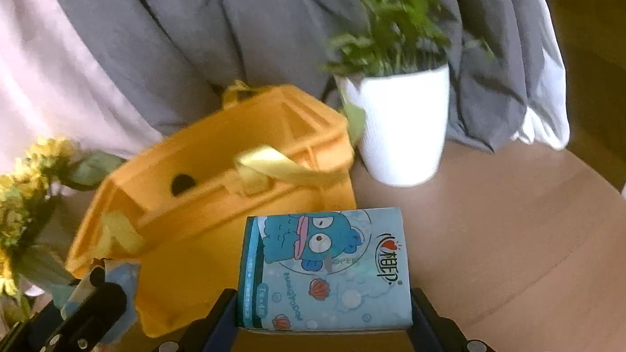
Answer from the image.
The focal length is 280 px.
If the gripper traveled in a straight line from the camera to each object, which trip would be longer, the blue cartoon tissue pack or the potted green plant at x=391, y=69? the potted green plant
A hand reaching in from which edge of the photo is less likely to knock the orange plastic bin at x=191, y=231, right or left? right
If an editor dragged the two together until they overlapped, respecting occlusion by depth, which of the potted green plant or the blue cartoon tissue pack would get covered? the potted green plant
